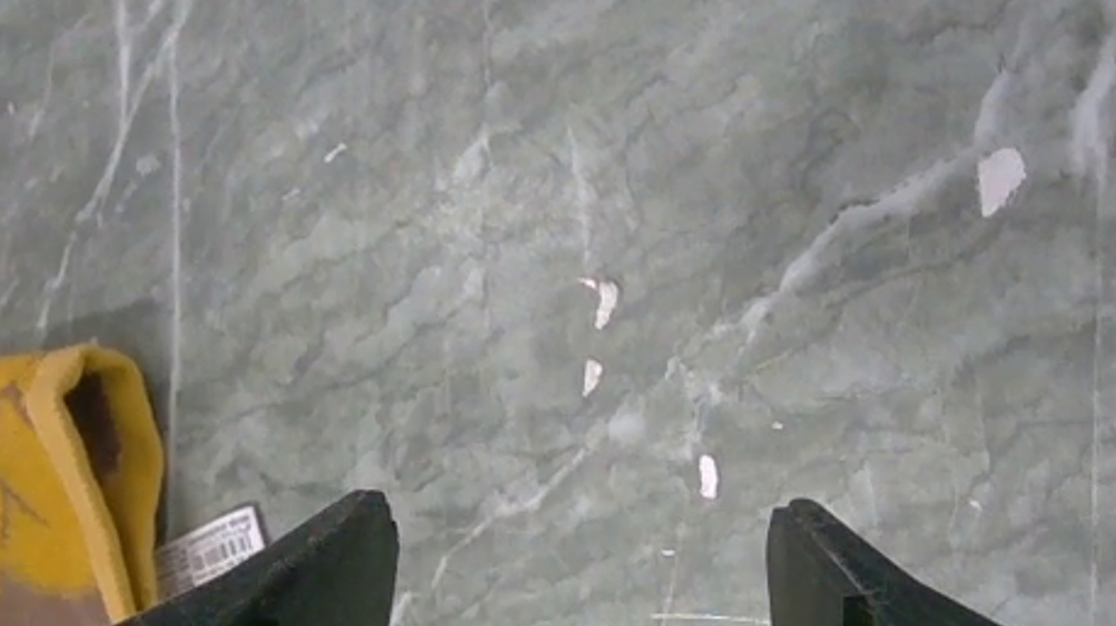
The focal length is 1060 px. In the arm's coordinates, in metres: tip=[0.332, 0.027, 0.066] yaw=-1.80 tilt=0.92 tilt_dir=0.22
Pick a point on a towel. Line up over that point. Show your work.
Towel: at (10, 451)
Going straight down, the gripper lands at: (747, 465)
Gap right in the picture ≈ -0.217 m
Gap up in the picture ≈ -0.011 m
Picture right, in the arm's axes = (cos(yaw), sin(yaw)) = (cos(-1.80), sin(-1.80)) = (-0.227, -0.974)
Picture up, in the arm's axes = (-sin(yaw), cos(yaw)) = (0.974, -0.227)
Move = gap right × picture right + gap up × picture up = -0.217 × (-0.227, -0.974) + (-0.011) × (0.974, -0.227) = (0.039, 0.214) m
Target = tip + move = (0.332, 0.027) + (0.039, 0.214) = (0.371, 0.241) m
Length of the move = √(0.039² + 0.214²) = 0.218 m
Lined up to begin with (within 0.02 m)? 0.218 ≥ 0.02, so no
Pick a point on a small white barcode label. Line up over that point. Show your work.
Small white barcode label: at (218, 537)
Going straight down, the gripper lands at: (747, 465)
Gap right in the picture ≈ -0.148 m
Gap up in the picture ≈ -0.029 m
Picture right, in the arm's axes = (cos(yaw), sin(yaw)) = (cos(-1.80), sin(-1.80)) = (-0.227, -0.974)
Picture up, in the arm's axes = (-sin(yaw), cos(yaw)) = (0.974, -0.227)
Move = gap right × picture right + gap up × picture up = -0.148 × (-0.227, -0.974) + (-0.029) × (0.974, -0.227) = (0.005, 0.151) m
Target = tip + move = (0.332, 0.027) + (0.005, 0.151) = (0.337, 0.178) m
Length of the move = √(0.005² + 0.151²) = 0.151 m
Lined up to begin with (within 0.02 m)? 0.151 ≥ 0.02, so no
